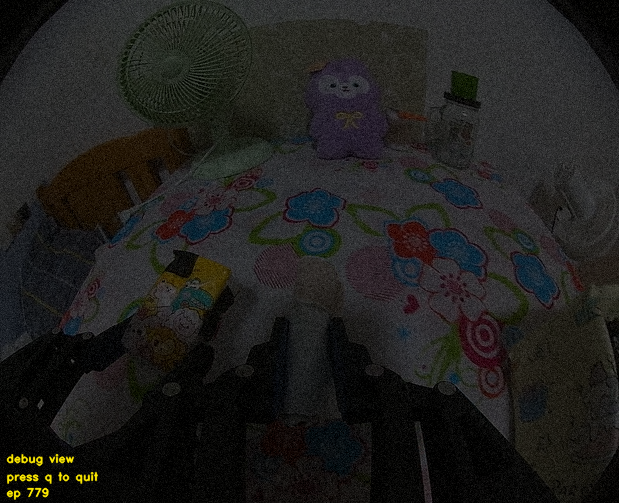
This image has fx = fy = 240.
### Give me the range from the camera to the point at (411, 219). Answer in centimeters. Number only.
25.5

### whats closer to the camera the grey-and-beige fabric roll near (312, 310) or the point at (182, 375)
point at (182, 375)

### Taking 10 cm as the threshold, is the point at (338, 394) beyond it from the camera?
no

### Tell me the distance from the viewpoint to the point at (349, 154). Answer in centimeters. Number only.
39.3

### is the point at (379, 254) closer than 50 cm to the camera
yes

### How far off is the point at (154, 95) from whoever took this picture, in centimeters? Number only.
22.0

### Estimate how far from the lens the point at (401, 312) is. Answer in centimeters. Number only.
17.8

